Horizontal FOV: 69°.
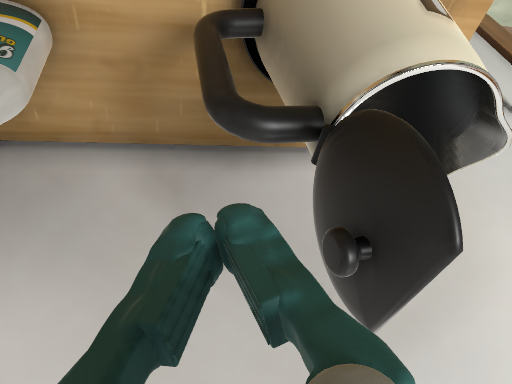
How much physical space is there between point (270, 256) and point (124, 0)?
1.139ft

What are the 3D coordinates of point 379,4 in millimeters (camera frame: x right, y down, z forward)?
(79, -119, 236)

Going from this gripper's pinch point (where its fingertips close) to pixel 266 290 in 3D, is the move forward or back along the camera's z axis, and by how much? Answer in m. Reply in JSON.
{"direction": "back", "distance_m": 0.036}

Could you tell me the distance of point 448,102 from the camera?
0.30 m

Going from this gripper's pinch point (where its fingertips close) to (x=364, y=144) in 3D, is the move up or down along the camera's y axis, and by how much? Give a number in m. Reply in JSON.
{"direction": "up", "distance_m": 0.037}

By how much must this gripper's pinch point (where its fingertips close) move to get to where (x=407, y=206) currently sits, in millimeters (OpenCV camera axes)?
(75, -8, 33)

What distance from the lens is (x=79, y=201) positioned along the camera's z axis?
1.373 feet

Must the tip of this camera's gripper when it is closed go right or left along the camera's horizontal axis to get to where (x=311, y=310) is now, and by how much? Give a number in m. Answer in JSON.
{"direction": "right", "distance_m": 0.024}

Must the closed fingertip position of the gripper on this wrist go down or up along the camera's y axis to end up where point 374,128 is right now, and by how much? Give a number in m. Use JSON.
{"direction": "up", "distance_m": 0.043}

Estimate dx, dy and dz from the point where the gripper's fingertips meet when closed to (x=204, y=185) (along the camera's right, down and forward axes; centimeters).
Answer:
(-5.2, -2.2, 34.3)

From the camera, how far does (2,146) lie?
454 mm

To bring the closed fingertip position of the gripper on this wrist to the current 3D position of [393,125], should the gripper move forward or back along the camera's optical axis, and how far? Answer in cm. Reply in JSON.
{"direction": "forward", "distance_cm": 4.1}

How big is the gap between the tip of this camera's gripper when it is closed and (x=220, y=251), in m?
0.01

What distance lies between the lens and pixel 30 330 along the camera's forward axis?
0.32 m

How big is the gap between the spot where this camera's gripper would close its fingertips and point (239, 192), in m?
0.34

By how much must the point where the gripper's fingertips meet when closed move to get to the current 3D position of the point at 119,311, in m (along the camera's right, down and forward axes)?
(-0.021, 0.015, -0.031)

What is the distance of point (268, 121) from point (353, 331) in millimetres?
168

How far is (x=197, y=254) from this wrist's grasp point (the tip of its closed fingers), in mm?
18

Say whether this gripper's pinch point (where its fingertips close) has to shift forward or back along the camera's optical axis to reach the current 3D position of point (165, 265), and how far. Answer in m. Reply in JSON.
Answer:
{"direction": "back", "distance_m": 0.022}

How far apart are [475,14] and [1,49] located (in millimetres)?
468
